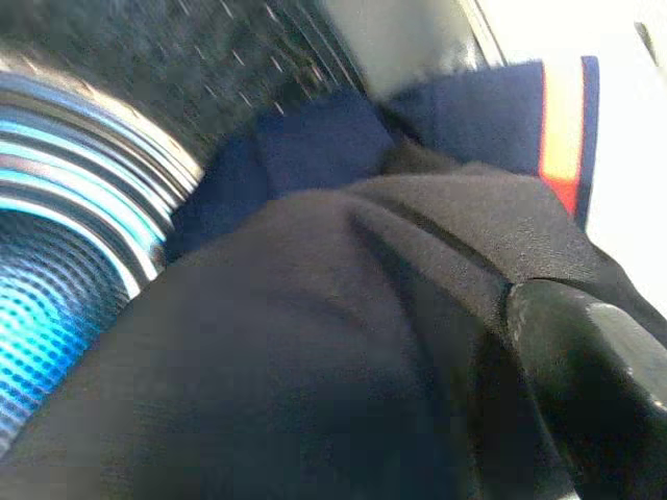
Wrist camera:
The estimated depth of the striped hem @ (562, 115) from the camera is 162 mm.
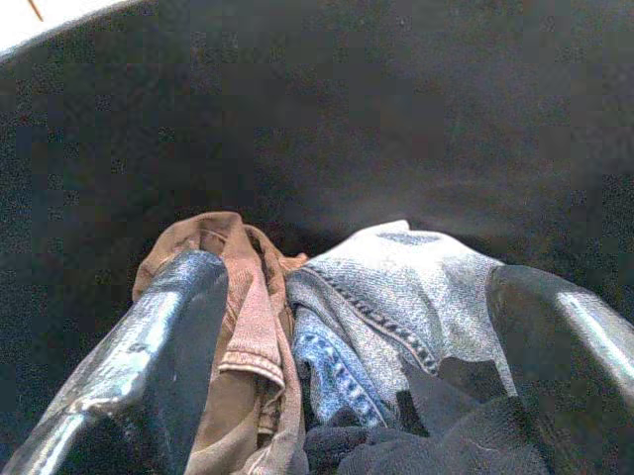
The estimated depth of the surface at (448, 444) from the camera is 103 mm.
